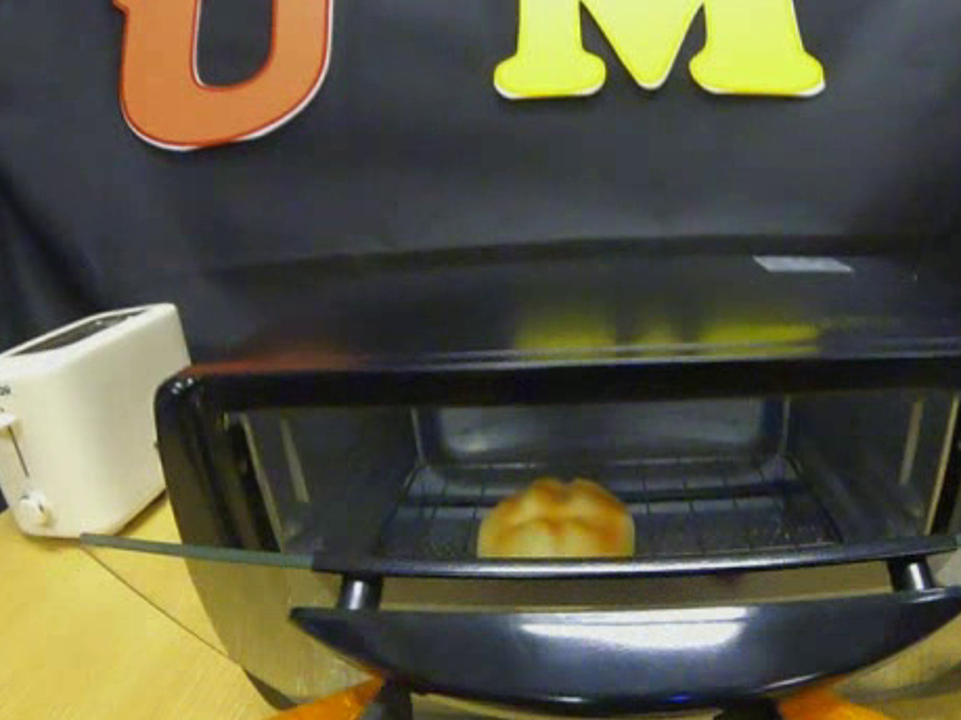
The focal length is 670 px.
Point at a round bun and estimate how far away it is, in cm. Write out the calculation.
Position in the image: (557, 518)
Edges: (482, 519), (631, 519)
Size in the image = 631 - 482 = 149 px
Actual size ~ 6.4 cm
Distance from the camera = focal length * actual size / size in the image = 670 * 6.4 / 149 = 28.8 cm
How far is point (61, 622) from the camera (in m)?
0.298
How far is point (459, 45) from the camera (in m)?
0.567
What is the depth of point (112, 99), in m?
0.535
